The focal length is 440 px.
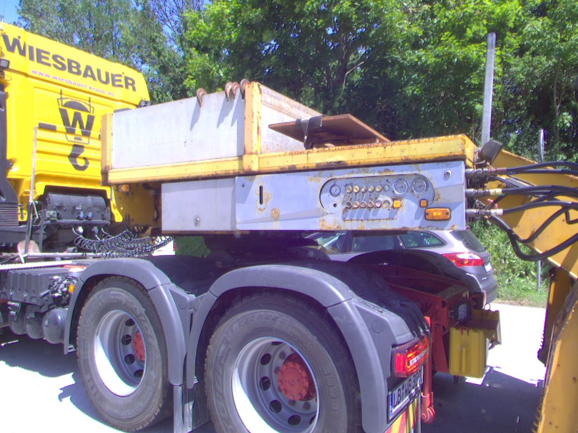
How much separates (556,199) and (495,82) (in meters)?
0.68

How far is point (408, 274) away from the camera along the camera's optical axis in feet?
11.9

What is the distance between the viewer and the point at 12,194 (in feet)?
16.0

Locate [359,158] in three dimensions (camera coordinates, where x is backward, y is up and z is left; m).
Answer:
(-2.11, 0.27, -0.35)

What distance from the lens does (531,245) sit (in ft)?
6.37

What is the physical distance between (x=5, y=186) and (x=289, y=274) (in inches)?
132

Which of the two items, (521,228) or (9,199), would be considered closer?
(521,228)

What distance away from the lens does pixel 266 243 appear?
3.08 metres

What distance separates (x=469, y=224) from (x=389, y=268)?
167 cm

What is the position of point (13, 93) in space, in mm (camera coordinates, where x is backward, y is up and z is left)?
(-4943, 1332, 3097)

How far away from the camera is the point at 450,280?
366 cm

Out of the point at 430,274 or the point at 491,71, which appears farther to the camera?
the point at 430,274

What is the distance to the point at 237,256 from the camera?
346cm

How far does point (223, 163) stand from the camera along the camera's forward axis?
2.52 meters

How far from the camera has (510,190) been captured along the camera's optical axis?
2.26 m

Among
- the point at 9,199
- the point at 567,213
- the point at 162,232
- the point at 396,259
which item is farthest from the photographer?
the point at 9,199

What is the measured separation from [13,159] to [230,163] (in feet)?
12.1

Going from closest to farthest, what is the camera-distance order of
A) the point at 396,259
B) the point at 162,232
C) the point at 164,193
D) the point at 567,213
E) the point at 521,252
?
the point at 521,252 < the point at 567,213 < the point at 164,193 < the point at 162,232 < the point at 396,259

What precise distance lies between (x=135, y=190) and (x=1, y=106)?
273cm

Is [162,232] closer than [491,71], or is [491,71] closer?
[491,71]

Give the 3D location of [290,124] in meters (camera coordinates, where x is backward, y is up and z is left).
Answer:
(-2.65, 0.54, -0.01)

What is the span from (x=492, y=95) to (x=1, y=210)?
193 inches

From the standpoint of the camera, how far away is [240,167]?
246 centimetres
